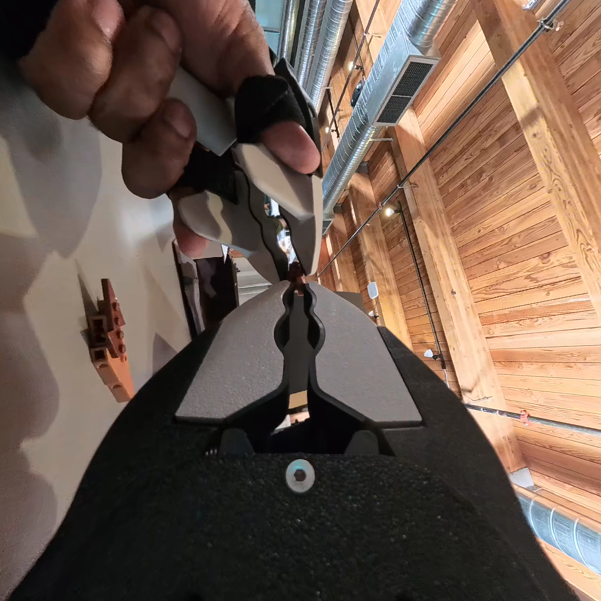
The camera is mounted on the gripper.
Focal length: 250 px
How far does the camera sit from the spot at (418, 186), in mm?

Approximately 3000mm

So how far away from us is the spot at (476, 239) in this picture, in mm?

Approximately 2670mm

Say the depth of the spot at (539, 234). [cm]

Approximately 213.1cm

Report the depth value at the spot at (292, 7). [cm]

Approximately 484.7cm

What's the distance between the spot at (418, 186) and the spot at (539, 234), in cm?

Approximately 132.7cm

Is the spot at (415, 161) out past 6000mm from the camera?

Nope

